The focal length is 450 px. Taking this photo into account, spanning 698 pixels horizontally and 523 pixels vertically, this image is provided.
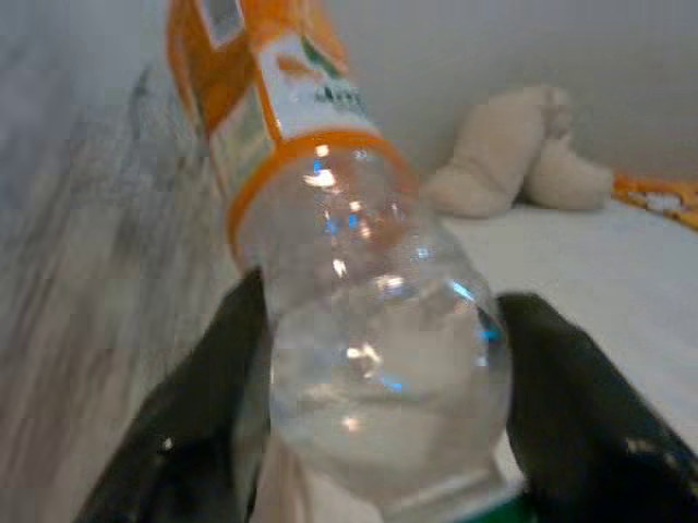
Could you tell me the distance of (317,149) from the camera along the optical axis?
0.330 feet

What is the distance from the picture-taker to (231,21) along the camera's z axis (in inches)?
4.55

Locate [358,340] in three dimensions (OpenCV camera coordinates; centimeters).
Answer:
(0.1, 1.5, 8.3)

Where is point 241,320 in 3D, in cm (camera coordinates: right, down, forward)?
(-2.0, 1.1, 8.2)

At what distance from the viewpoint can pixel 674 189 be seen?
1.130 m

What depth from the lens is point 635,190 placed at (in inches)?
44.08

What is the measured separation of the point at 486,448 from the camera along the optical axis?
7.9cm

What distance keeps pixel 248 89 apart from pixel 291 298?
0.189 feet

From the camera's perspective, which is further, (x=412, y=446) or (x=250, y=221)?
(x=250, y=221)

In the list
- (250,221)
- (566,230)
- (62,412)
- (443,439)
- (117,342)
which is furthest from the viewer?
(566,230)

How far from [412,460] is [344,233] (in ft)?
0.145

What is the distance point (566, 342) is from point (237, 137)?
0.087 metres

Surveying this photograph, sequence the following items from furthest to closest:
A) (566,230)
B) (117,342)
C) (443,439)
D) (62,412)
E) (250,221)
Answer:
(566,230), (117,342), (62,412), (250,221), (443,439)

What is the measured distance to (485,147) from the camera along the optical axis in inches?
39.23

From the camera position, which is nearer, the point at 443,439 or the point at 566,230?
the point at 443,439

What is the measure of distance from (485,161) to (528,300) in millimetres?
964

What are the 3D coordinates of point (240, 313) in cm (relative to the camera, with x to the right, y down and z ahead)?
(-2.1, 1.0, 8.4)

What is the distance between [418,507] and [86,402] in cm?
15.3

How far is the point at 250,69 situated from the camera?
0.113 meters

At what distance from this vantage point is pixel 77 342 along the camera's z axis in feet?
0.578

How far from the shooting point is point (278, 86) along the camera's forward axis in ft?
0.358

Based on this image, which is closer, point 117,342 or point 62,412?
point 62,412

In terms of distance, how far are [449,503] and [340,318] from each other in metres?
0.037
